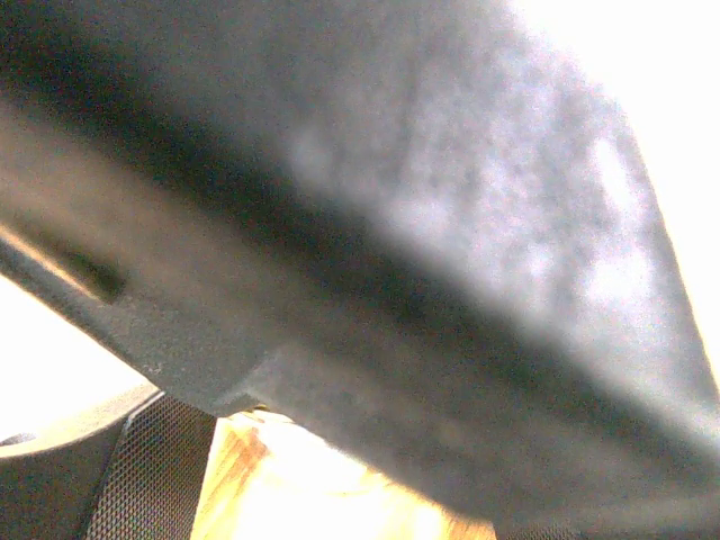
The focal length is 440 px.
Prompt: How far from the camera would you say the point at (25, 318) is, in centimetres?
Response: ~16.1 centimetres

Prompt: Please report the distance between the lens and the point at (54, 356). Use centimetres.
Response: ~15.4 centimetres

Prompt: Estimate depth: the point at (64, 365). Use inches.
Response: ~6.0 inches

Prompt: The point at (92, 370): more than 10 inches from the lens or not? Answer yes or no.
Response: no

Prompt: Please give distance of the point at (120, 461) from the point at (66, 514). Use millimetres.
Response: ~9 millimetres

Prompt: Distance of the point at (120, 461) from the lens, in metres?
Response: ~0.067 metres

